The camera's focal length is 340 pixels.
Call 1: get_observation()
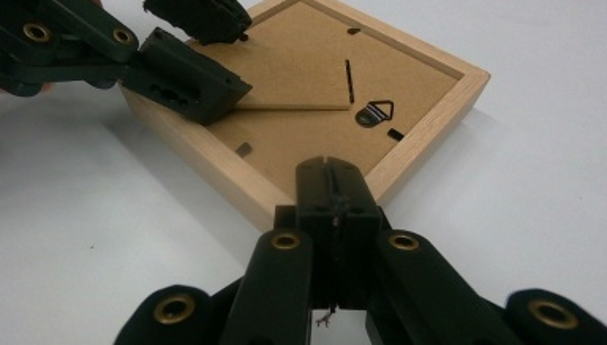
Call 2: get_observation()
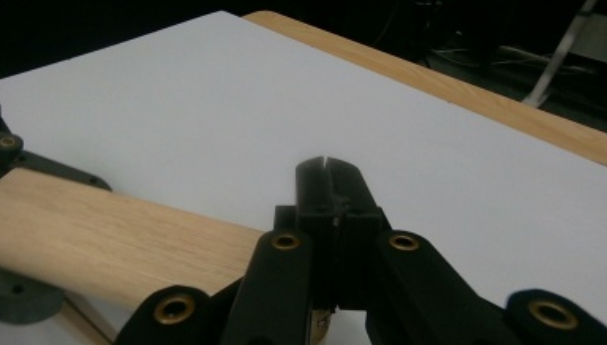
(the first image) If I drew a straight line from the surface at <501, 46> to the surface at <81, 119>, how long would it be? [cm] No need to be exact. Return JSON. {"answer_cm": 25}
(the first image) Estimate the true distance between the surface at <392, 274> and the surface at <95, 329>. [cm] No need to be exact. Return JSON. {"answer_cm": 11}
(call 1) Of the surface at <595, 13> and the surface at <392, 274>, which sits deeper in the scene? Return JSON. {"answer": "surface at <595, 13>"}
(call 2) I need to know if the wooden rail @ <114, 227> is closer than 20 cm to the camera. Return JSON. {"answer": true}
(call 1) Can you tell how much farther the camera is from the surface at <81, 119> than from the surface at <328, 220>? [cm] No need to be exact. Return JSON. {"answer_cm": 10}
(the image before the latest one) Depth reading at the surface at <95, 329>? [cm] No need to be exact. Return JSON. {"answer_cm": 12}
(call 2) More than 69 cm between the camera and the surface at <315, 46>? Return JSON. {"answer": false}
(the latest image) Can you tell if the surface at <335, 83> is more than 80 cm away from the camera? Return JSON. {"answer": false}
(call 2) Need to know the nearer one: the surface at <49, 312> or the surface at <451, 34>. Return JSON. {"answer": "surface at <49, 312>"}
